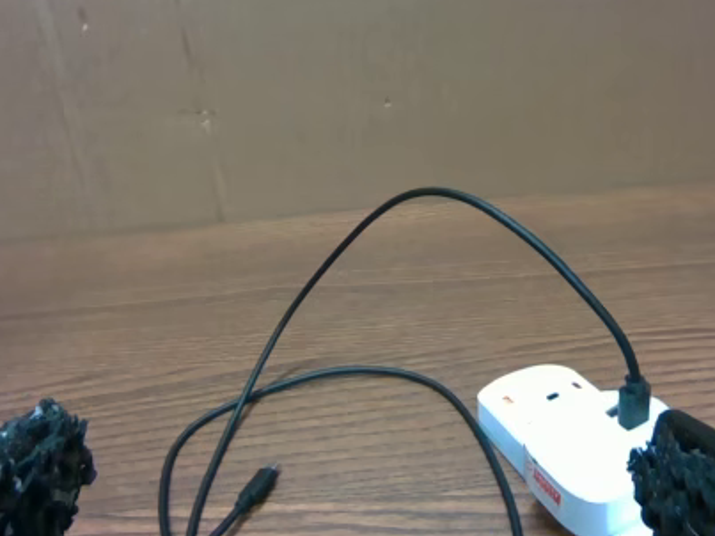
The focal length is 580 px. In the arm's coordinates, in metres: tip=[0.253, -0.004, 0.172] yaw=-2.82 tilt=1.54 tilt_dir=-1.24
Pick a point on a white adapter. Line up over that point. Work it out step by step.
White adapter: pixel (547, 414)
Where the gripper would land: below the picture
Gap right in the picture ≈ 0.073 m
Gap up in the picture ≈ 0.147 m
Picture right, in the arm's axes = (cos(yaw), sin(yaw)) = (cos(-2.82), sin(-2.82)) = (-0.949, -0.316)
Picture up, in the arm's axes = (-sin(yaw), cos(yaw)) = (0.316, -0.949)
Move = gap right · picture right + gap up · picture up = 0.073 · (-0.949, -0.316) + 0.147 · (0.316, -0.949) = (-0.023, -0.163) m
Goal = tip + move = (0.253, -0.004) + (-0.023, -0.163) = (0.230, -0.167) m
Length of the move = √((-0.023)² + (-0.163)²) = 0.165 m
Lined up before moving (within 0.02 m)? 0.165 ≥ 0.02, so no
